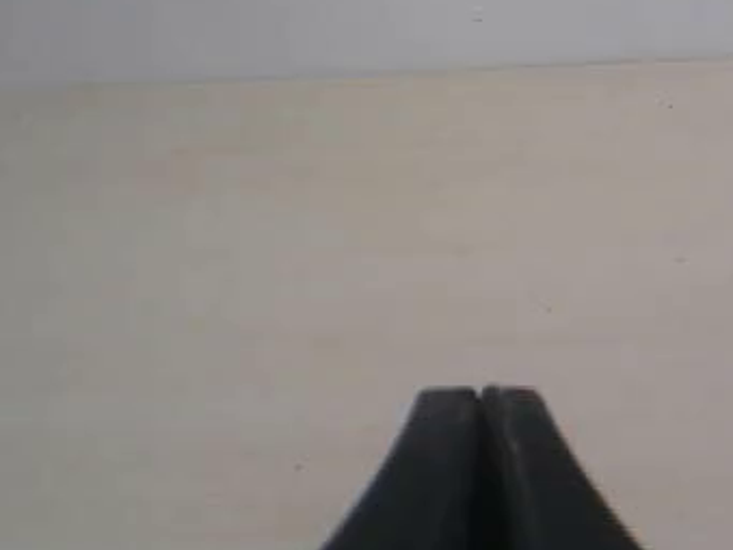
Input: What's the range from the camera to point (x=392, y=271) in millimetres?
Output: Looks like 507 millimetres.
Input: As seen in the photo, which lies farther from the camera: point (x=169, y=427) or point (x=1, y=191)?
Output: That's point (x=1, y=191).
Input: Compute the norm of the vector from point (x=169, y=427) to point (x=671, y=163). In millimetres, please.
Output: That's roughly 294 millimetres.
Input: i need the depth for point (x=545, y=514)
In millimetres, please.
Output: I'd estimate 88 millimetres.
Input: Between point (x=184, y=200) and point (x=143, y=516), which is further from where the shot was taken?
Output: That's point (x=184, y=200).
Input: Work out how far point (x=671, y=163) is from the camera's viewpoint. In millimetres, please.
Output: Somewhere near 557 millimetres.
